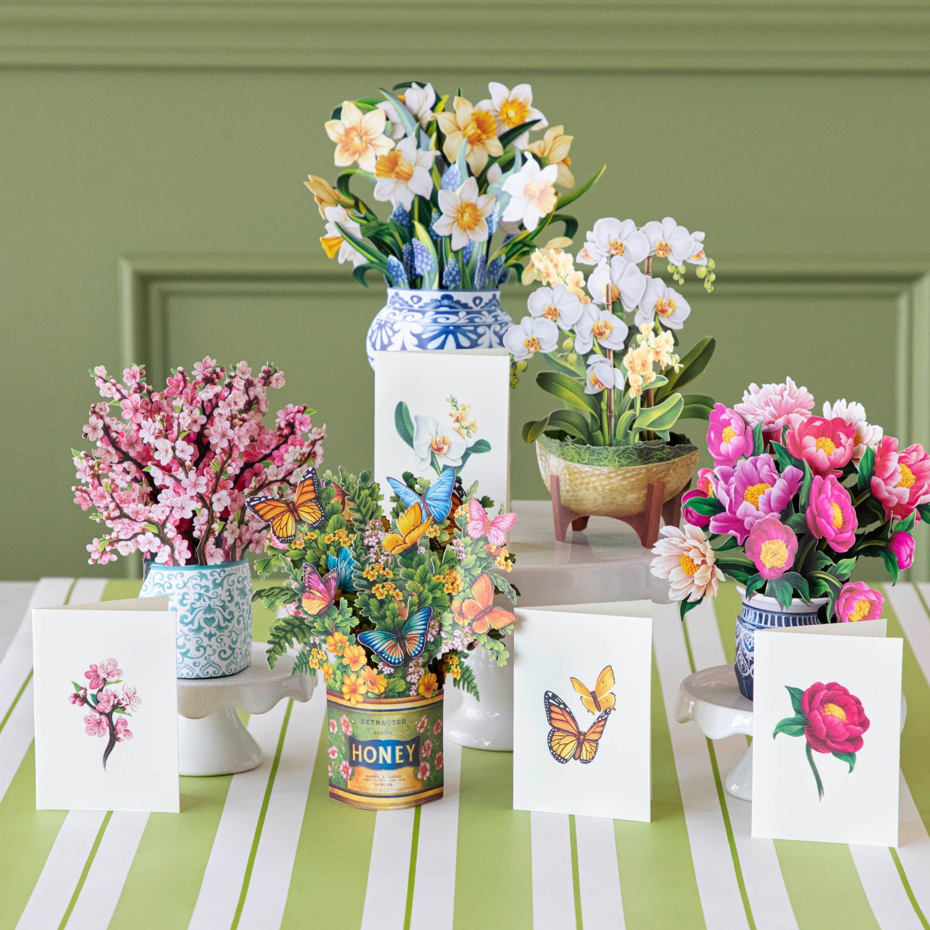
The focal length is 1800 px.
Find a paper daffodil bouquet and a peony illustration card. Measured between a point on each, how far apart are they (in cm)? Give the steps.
Paper daffodil bouquet: at (444, 187), depth ≈ 165.7 cm
Peony illustration card: at (827, 734), depth ≈ 142.8 cm
Offset across the image ≈ 56.1 cm
Depth offset = 165.7 − 142.8 = 22.9 cm
Total distance = √(offset across the image² + depth offset²) = √(56.1² + 22.9²) = 60.6 cm
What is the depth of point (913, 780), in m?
1.575
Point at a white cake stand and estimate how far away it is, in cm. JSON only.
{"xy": [723, 717], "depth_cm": 148.3}
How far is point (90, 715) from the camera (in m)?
1.473
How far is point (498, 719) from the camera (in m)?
1.659
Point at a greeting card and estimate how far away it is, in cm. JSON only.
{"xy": [582, 708], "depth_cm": 146.8}
